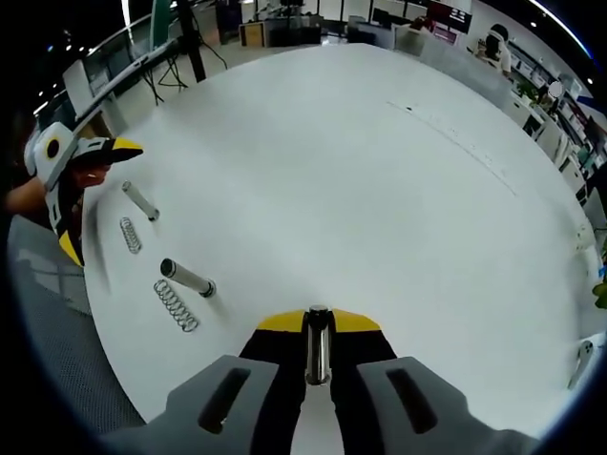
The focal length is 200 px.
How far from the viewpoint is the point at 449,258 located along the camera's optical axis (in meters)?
0.156

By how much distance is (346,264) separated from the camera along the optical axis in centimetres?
15.9

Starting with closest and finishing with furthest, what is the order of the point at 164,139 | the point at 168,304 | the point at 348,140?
the point at 168,304, the point at 348,140, the point at 164,139

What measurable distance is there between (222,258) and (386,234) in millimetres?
145

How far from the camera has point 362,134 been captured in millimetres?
245

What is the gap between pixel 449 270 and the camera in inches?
5.92

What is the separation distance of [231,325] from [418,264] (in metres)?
0.164

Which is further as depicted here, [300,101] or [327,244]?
[300,101]

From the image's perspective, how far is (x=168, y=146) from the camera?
0.255 m

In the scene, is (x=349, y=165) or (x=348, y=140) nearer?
(x=349, y=165)

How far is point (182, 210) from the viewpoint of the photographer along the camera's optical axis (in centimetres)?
19.1

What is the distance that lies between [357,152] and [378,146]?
0.034 m

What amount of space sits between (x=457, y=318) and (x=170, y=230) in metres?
0.291

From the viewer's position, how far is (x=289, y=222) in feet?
0.588

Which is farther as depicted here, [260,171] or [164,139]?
[164,139]

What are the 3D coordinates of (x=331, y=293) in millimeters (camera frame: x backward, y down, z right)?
(-148, 50, 21)

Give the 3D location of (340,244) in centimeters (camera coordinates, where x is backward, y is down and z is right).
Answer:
(-16.8, 1.4, 3.1)

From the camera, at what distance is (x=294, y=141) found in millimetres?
237

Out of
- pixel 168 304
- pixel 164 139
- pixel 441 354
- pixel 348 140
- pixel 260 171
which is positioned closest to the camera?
pixel 441 354

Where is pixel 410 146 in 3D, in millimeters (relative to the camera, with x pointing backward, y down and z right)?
(-236, -112, 148)

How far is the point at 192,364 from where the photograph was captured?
11.8 cm

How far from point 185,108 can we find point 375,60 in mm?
615

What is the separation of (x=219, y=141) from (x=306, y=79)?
259mm
